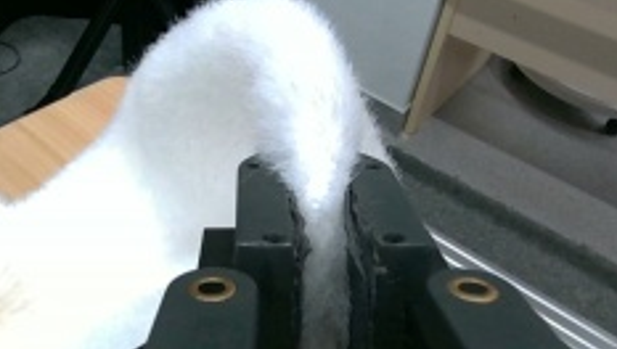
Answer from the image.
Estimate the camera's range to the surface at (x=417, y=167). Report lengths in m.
1.53m.
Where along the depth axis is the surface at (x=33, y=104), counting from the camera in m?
1.50m.
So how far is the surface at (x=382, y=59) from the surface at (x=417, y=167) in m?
0.30m.
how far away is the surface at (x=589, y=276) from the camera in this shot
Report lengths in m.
1.35m.
